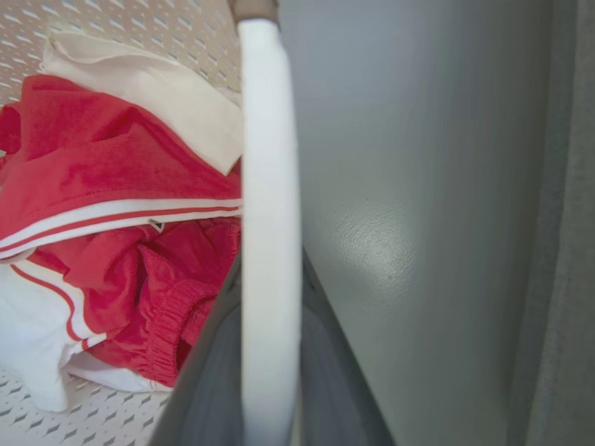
### Which is closer: point [404, 103], point [4, 285]? Reply in plain English.
Looking at point [404, 103] and point [4, 285], what sits nearer the lens is point [4, 285].

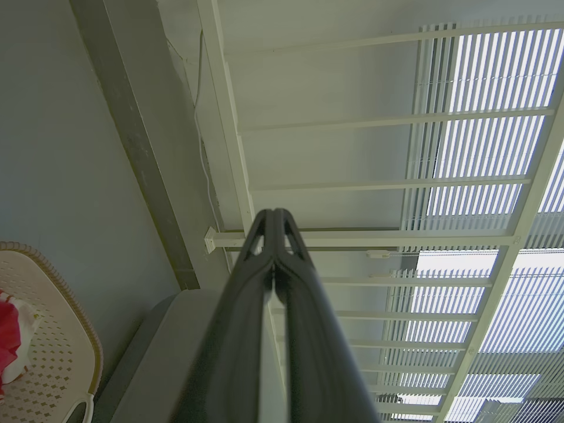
### Which is closer: point [51, 170], point [79, 391]? Reply in plain English.
Looking at point [51, 170] and point [79, 391], what sits nearer the lens is point [79, 391].

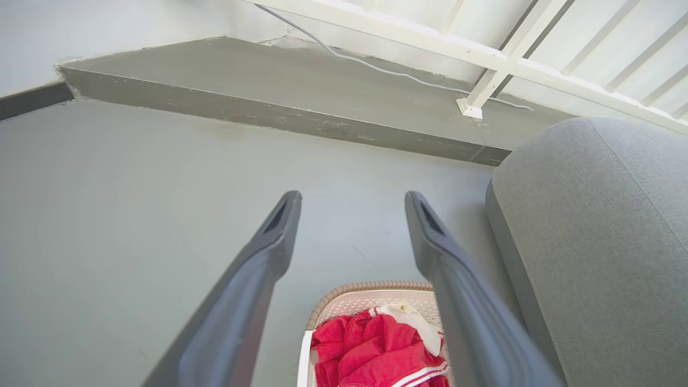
### Which is closer: point [84, 370], point [169, 160]? Reply in plain English.
Looking at point [84, 370] and point [169, 160], what sits nearer the lens is point [84, 370].

